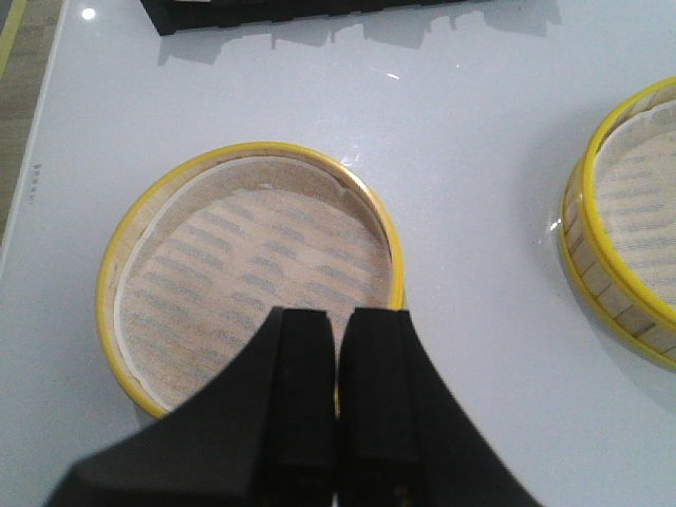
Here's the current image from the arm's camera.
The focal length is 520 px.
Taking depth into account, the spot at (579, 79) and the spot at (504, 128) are 0.09 metres apart.
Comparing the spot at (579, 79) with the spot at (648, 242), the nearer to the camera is the spot at (648, 242).
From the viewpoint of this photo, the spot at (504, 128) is 0.46 metres away.
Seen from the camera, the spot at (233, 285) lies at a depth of 0.41 metres.
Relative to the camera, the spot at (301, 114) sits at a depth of 0.50 metres.
